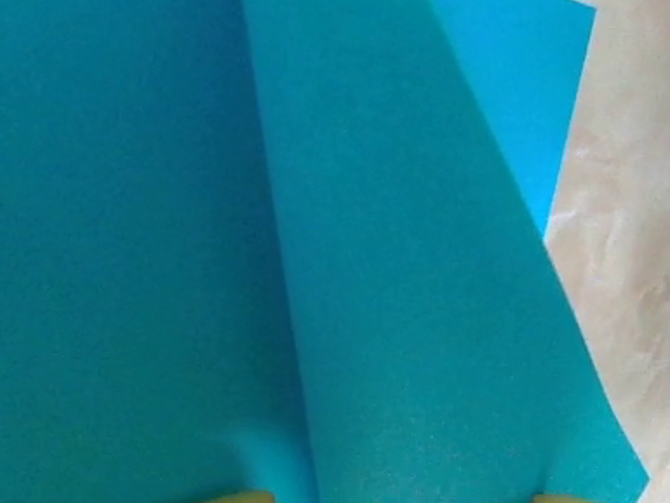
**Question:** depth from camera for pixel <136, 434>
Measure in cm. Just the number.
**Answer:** 8.2

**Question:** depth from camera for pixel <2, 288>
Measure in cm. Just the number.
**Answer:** 6.9

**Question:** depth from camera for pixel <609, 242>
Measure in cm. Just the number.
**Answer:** 15.2

